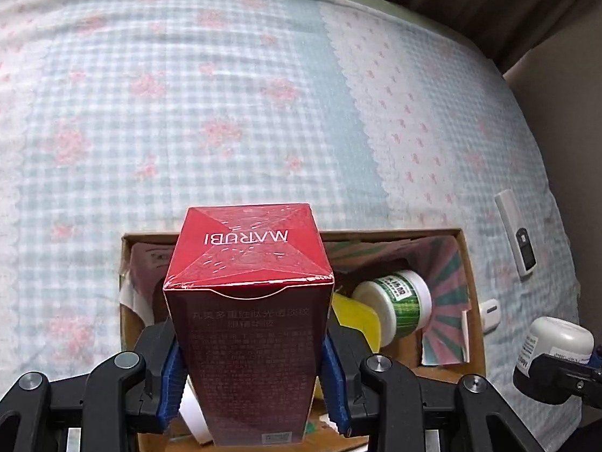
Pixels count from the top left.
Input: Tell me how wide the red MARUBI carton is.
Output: Probably around 41 millimeters.
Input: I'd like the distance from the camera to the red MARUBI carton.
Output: The camera is 80 millimeters from the red MARUBI carton.
